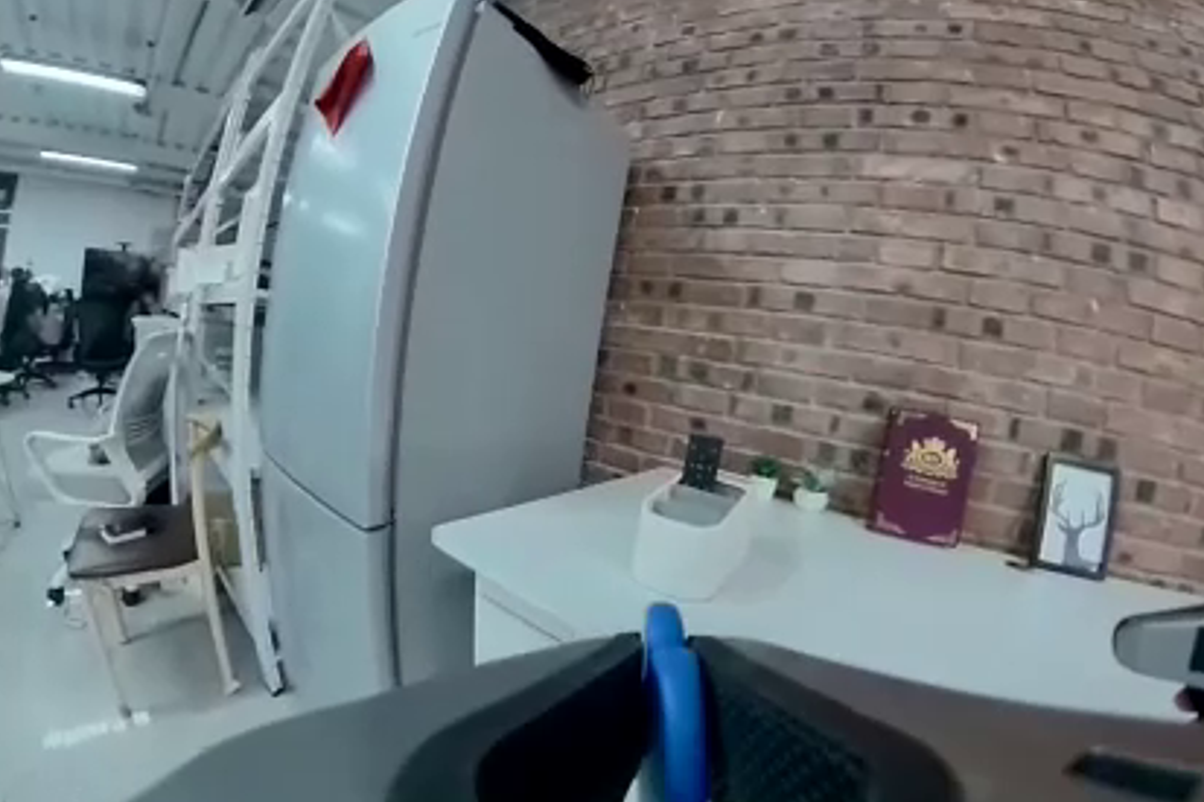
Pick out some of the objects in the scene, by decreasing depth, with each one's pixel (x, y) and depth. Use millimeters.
1. small potted plant: [811, 494], 796 mm
2. dark red book: [925, 468], 710 mm
3. red cloth: [336, 100], 553 mm
4. white tissue box: [689, 540], 429 mm

